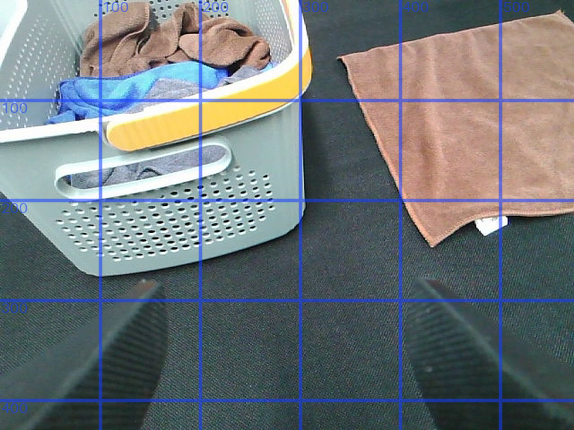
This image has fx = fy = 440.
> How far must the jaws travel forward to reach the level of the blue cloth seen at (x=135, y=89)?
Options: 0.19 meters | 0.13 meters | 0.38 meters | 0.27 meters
0.38 meters
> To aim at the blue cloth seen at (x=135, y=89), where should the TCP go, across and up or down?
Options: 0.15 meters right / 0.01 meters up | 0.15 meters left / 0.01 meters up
0.15 meters left / 0.01 meters up
